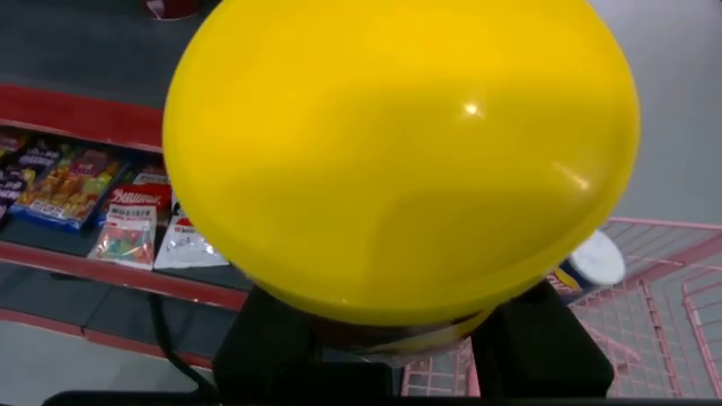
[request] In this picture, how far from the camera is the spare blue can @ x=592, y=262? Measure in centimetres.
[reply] 38.2 cm
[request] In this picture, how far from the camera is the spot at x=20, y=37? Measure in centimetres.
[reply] 39.8 cm
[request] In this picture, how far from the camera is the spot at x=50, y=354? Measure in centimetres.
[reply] 105.8 cm
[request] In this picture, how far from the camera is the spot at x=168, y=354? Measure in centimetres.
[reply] 99.1 cm
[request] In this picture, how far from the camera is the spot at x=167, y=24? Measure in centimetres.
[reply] 42.2 cm
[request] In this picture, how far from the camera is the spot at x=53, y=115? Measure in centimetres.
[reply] 34.5 cm
